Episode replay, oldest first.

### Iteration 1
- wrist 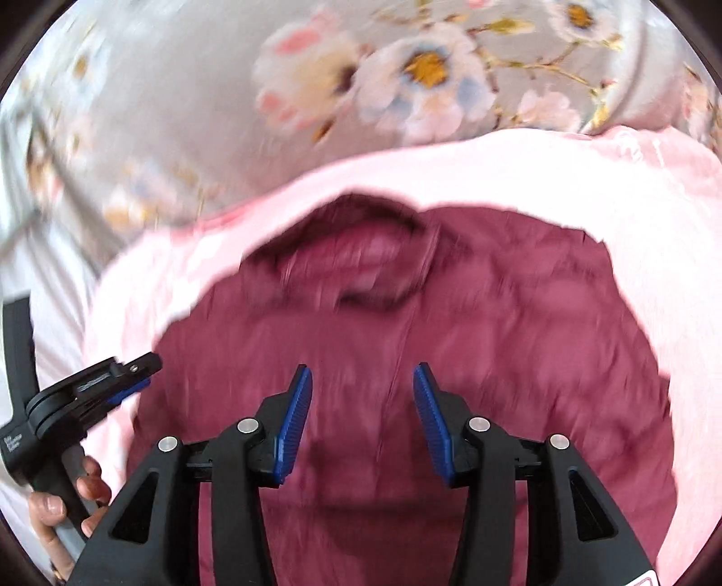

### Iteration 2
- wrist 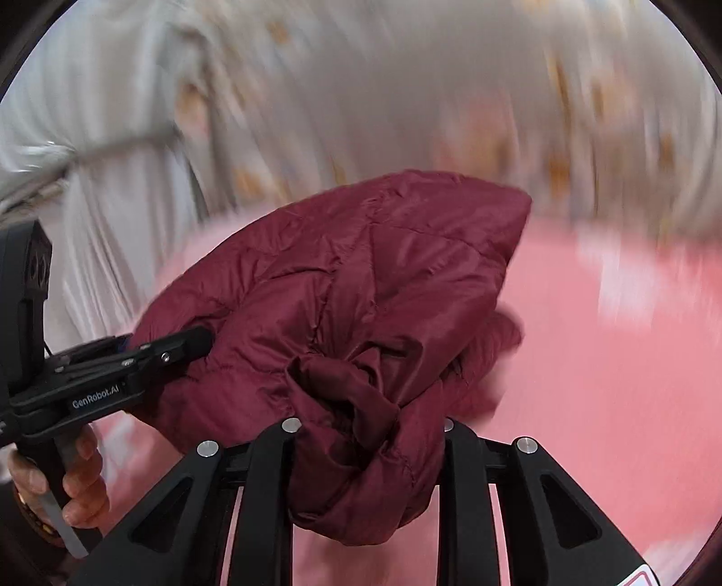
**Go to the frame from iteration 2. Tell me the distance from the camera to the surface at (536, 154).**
That's 406 mm.

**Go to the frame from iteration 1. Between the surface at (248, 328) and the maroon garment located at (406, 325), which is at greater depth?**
That's the surface at (248, 328).

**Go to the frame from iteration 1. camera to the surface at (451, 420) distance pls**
Around 81 mm.

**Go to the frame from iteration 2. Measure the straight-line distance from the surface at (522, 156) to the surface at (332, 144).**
Best guess: 400 mm.

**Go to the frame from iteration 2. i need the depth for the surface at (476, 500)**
The surface at (476, 500) sits about 48 mm away.

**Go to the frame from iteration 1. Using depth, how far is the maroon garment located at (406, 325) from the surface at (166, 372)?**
Just about 288 mm.

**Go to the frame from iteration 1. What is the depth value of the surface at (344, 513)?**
122 mm or so.

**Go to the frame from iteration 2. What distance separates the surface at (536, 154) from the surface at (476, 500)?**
It's about 577 mm.

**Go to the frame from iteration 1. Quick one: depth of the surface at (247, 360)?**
I'd estimate 236 mm.

